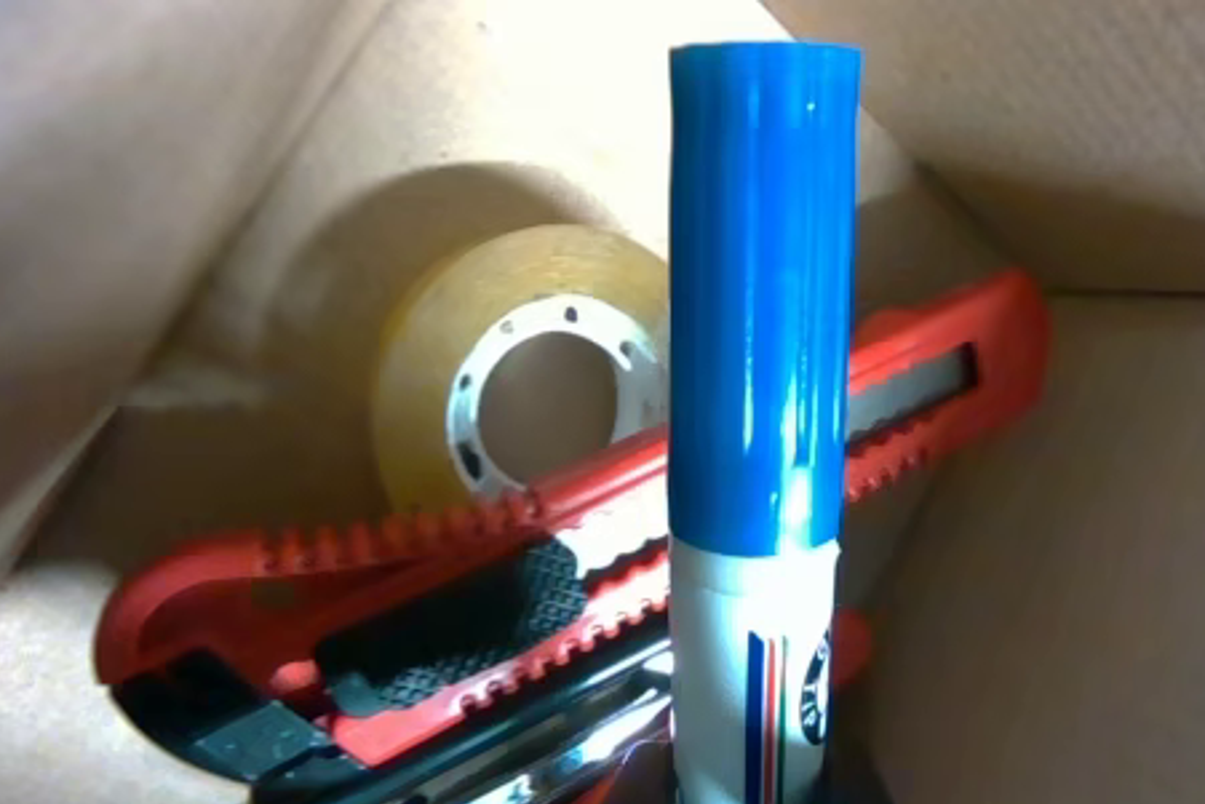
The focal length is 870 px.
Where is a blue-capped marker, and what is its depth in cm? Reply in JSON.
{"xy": [765, 94], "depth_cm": 6.4}
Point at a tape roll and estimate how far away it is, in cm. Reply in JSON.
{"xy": [551, 281], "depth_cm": 12.7}
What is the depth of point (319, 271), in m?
0.126
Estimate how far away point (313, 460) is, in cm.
13.1
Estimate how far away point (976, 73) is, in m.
0.132
